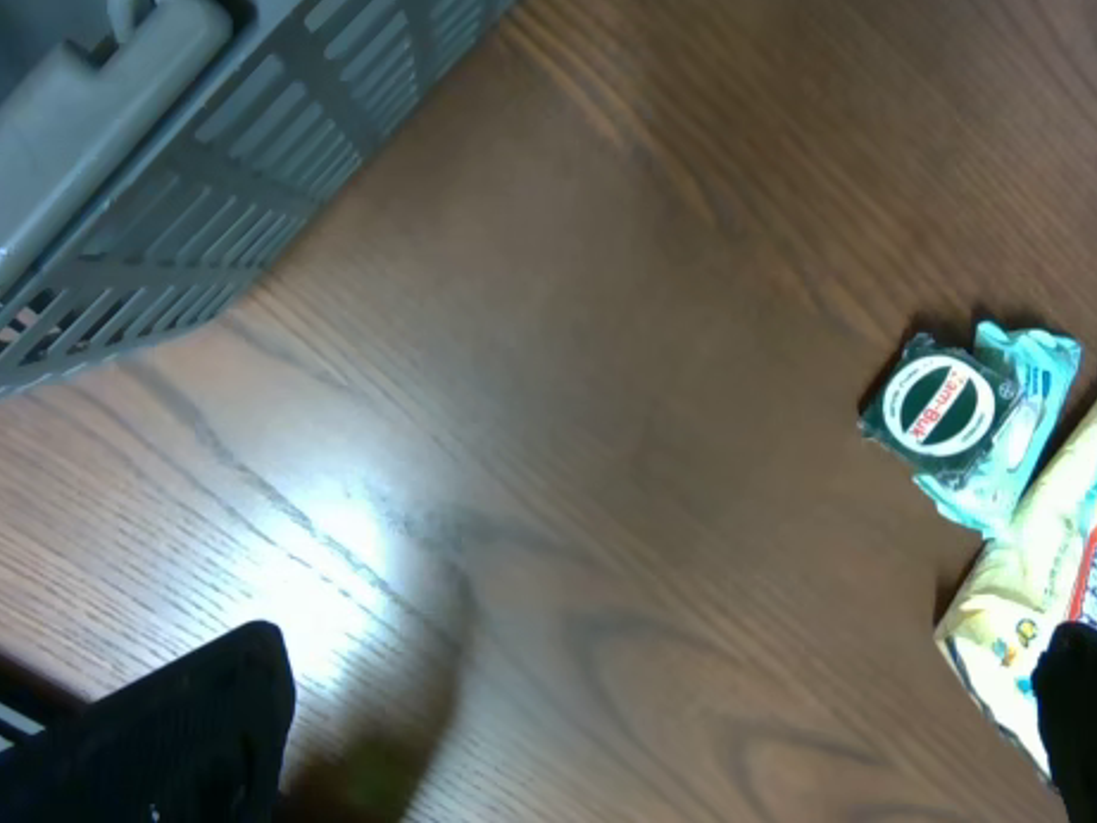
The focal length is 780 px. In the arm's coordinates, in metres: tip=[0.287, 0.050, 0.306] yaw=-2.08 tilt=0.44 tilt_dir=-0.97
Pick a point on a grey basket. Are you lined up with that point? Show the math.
Grey basket: at (105, 274)
Spot straight below the gripper: (528, 420)
Gap right in the image ≈ -0.116 m
Gap up in the image ≈ 0.056 m
Image right, in the arm's axes = (cos(yaw), sin(yaw)) = (cos(-2.08), sin(-2.08)) = (-0.487, -0.873)
Image up, in the arm's axes = (-sin(yaw), cos(yaw)) = (0.873, -0.487)
Move = gap right × image right + gap up × image up = -0.116 × (-0.487, -0.873) + 0.056 × (0.873, -0.487) = (0.105, 0.074) m
Target = tip + move = (0.287, 0.050) + (0.105, 0.074) = (0.392, 0.124) m
Distance to move = √(0.105² + 0.074²) = 0.128 m
Lined up (within 0.02 m)? 0.128 ≥ 0.02, so no
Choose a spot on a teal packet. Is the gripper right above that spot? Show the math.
Teal packet: at (1029, 355)
Spot straight below the gripper: (528, 420)
Gap right in the image ≈ 0.267 m
Gap up in the image ≈ 0.038 m
Image right, in the arm's axes = (cos(yaw), sin(yaw)) = (cos(-2.08), sin(-2.08)) = (-0.487, -0.873)
Image up, in the arm's axes = (-sin(yaw), cos(yaw)) = (0.873, -0.487)
Move = gap right × image right + gap up × image up = 0.267 × (-0.487, -0.873) + 0.038 × (0.873, -0.487) = (-0.097, -0.252) m
Target = tip + move = (0.287, 0.050) + (-0.097, -0.252) = (0.190, -0.202) m
Distance to move = √((-0.097)² + (-0.252)²) = 0.270 m
Lined up (within 0.02 m)? 0.270 ≥ 0.02, so no
